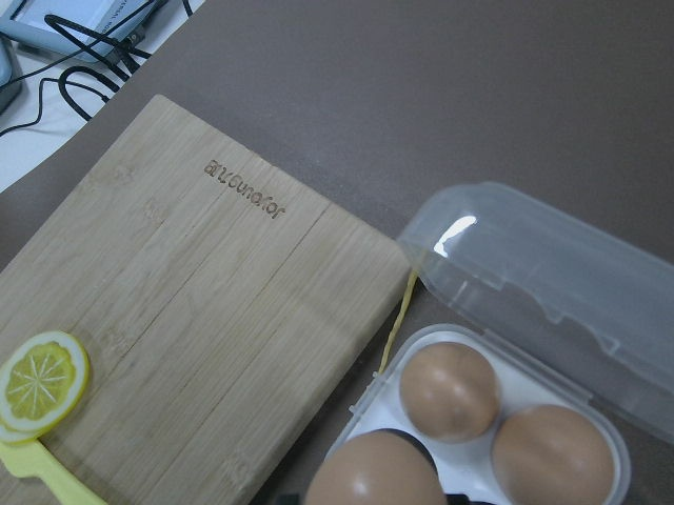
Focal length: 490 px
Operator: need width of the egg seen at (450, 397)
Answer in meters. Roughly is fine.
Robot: about 0.04 m
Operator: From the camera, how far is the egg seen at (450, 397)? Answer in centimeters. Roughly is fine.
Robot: about 20 cm
